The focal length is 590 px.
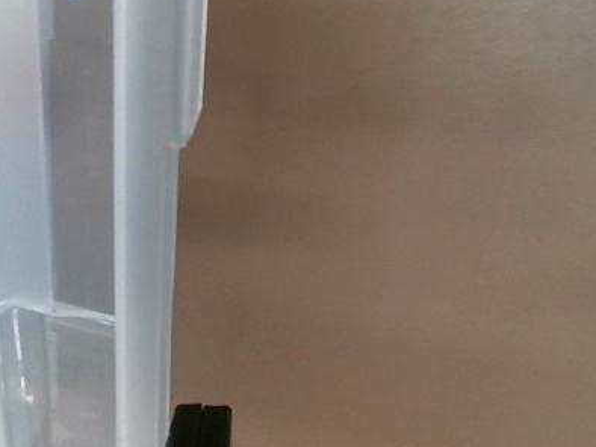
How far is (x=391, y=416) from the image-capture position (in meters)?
0.351

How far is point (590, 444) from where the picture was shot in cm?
33.4

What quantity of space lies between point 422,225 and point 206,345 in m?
0.150

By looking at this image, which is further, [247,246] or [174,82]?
[247,246]

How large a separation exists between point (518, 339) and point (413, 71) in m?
0.151

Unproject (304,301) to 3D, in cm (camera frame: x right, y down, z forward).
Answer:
(0.3, 4.4, 33.5)

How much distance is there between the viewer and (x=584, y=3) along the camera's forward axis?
0.857ft

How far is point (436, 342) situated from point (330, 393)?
7.2cm

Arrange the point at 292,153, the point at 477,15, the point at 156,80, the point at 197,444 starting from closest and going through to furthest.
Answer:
1. the point at 197,444
2. the point at 156,80
3. the point at 477,15
4. the point at 292,153

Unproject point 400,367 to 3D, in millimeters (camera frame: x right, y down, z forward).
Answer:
(57, 82, 339)

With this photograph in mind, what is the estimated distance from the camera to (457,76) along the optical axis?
28.0cm

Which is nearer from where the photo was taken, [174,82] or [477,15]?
[174,82]

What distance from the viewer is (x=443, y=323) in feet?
1.064

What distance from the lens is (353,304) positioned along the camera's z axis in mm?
330

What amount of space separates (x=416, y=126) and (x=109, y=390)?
0.628ft

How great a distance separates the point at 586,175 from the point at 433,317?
0.103 m

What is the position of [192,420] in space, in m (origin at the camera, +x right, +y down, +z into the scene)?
(-0.027, 0.050, 0.146)

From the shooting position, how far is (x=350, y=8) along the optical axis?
0.277m

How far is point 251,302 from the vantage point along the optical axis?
34.2cm

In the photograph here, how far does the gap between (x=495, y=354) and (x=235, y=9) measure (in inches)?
8.90

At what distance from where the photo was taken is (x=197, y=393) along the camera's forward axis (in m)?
0.374

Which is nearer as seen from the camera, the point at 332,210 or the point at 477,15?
the point at 477,15

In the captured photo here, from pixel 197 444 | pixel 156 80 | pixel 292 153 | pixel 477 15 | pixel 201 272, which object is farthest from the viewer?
pixel 201 272
